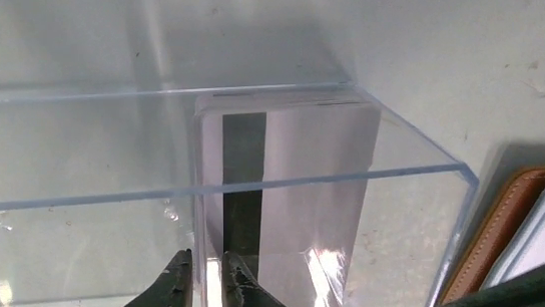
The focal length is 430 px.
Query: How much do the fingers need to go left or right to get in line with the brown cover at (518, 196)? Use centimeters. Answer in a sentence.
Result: Relative to the jaws, the side-to-side position of the brown cover at (518, 196) is 12.3 cm right.
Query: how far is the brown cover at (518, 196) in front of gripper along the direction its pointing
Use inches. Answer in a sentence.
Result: The gripper's remaining advance to be level with the brown cover at (518, 196) is 1.2 in.
